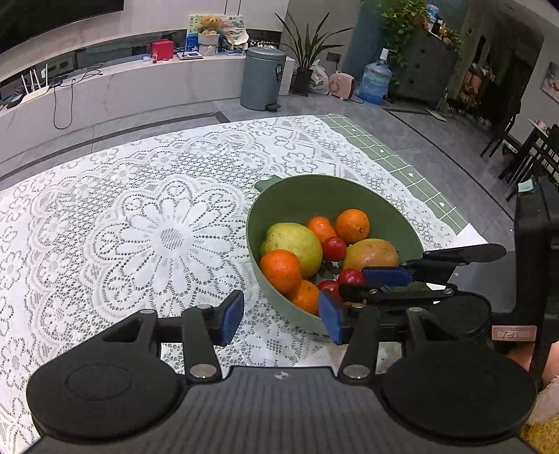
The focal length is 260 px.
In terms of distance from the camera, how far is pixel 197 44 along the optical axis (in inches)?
53.38

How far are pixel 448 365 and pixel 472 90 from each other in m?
5.401

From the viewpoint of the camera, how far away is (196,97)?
1.477 meters

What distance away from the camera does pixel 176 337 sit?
8.9 cm

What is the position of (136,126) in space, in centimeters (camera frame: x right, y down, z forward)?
(-82.0, -60.9, 123.5)

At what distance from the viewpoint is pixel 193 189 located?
0.379 m

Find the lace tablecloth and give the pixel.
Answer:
(140, 227)

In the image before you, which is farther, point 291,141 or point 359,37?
point 359,37

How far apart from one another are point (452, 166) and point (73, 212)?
2212 millimetres

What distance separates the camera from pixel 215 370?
6.2 centimetres

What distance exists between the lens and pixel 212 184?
0.393m

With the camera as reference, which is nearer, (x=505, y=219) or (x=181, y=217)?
(x=181, y=217)

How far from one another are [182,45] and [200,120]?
0.686 m

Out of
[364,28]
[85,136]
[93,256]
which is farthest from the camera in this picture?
[364,28]

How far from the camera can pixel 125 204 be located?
0.334 metres

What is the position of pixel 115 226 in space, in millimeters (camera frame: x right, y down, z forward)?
(-227, -10, 307)

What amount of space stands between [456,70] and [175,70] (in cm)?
388.4

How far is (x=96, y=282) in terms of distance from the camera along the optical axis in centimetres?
24.9
